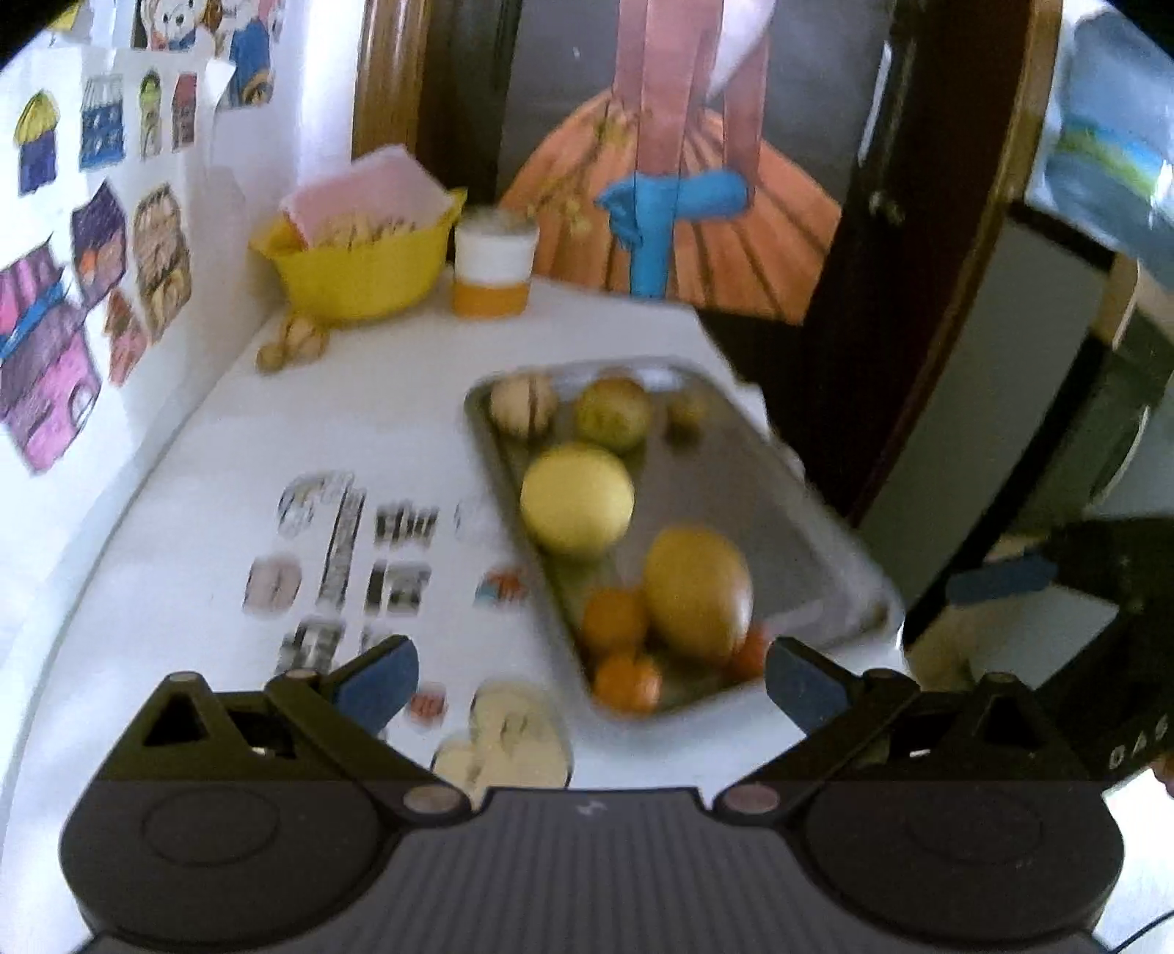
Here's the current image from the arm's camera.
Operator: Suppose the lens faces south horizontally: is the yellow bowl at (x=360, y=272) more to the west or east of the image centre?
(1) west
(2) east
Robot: 2
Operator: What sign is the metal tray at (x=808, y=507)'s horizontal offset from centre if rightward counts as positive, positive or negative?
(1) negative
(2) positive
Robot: 2
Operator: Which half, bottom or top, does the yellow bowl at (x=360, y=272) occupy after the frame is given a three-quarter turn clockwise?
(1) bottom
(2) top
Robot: 1
